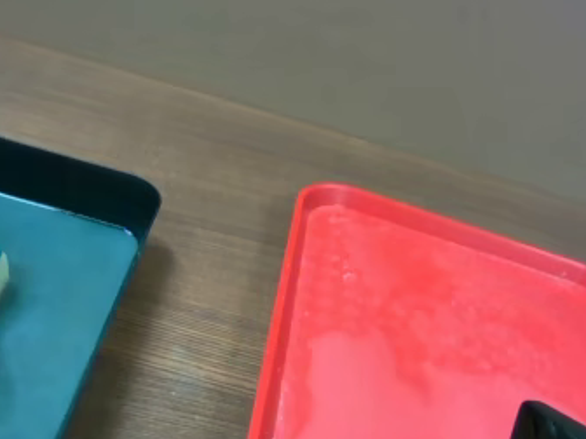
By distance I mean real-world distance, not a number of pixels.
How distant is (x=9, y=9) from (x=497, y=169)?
0.548 metres

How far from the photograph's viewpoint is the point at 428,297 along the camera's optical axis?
0.426 meters

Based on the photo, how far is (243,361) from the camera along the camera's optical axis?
1.055 feet

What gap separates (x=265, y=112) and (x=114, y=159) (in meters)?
0.209

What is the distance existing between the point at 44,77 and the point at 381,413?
1.419 ft

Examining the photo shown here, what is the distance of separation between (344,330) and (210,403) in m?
0.110

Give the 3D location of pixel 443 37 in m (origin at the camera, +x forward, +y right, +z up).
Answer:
(0.572, 0.144, 0.177)

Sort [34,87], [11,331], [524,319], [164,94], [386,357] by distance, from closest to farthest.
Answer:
[11,331]
[386,357]
[524,319]
[34,87]
[164,94]

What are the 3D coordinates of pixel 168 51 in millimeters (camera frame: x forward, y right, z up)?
(583, -131, 175)

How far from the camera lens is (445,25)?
0.566 metres

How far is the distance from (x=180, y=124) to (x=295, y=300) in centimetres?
23.8

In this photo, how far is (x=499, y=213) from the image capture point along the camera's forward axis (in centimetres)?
58.3

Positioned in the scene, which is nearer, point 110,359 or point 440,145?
point 110,359

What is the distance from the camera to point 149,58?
58.7 cm

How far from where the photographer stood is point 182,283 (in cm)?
35.8

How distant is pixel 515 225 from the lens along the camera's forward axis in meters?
0.572

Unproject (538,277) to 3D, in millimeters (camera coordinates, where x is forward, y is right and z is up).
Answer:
(497, 203, -50)

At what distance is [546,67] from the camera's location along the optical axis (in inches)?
23.05

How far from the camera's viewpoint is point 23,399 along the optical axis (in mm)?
253

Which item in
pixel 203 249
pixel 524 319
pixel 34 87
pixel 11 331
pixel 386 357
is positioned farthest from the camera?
pixel 34 87

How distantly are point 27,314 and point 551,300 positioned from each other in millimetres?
396

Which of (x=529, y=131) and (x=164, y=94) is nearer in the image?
(x=164, y=94)

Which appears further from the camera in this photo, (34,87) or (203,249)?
(34,87)
